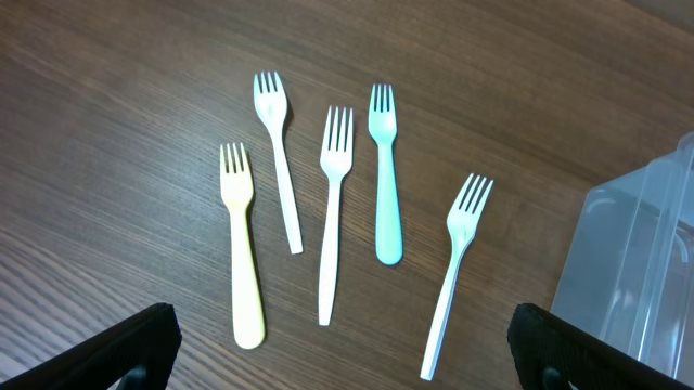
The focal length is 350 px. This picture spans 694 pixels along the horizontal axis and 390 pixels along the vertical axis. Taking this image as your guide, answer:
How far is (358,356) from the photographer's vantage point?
10.59 inches

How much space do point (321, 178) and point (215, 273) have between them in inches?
4.50

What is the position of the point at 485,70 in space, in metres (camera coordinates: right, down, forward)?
(0.138, -0.125, 0.350)

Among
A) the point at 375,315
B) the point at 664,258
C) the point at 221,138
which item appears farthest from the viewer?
the point at 221,138

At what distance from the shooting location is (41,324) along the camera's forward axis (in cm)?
25.1

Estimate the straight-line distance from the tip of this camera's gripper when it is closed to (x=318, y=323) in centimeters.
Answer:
19.0

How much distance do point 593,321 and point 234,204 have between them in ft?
0.91

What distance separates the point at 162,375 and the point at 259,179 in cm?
21.9

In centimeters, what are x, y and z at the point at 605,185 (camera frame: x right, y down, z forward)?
(23.0, -0.9, 31.0)

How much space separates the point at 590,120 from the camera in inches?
13.72

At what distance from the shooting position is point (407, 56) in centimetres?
34.4

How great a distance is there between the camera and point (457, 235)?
0.978 ft

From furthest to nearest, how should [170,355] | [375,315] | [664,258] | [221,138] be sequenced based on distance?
[221,138]
[375,315]
[664,258]
[170,355]

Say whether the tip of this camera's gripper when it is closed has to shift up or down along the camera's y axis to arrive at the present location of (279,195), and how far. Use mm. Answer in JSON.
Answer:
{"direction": "up", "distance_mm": 34}

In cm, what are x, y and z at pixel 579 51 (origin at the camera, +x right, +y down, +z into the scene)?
(24.6, -15.4, 37.0)

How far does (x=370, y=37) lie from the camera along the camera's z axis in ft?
1.13

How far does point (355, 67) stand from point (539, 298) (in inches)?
10.37

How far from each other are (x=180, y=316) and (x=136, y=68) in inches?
8.62

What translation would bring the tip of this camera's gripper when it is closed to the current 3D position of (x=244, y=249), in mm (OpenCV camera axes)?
(-79, 8, 178)

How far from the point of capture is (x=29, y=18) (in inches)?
12.28

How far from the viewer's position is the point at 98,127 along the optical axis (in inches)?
11.53

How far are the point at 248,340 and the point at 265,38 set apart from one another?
0.876 feet

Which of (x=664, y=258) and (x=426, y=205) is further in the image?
(x=426, y=205)

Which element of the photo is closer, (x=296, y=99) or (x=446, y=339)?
(x=446, y=339)

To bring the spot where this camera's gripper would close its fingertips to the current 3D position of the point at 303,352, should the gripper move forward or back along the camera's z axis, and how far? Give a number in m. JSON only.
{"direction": "forward", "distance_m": 0.170}

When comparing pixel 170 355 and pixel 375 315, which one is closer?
pixel 170 355

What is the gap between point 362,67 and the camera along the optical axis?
336mm
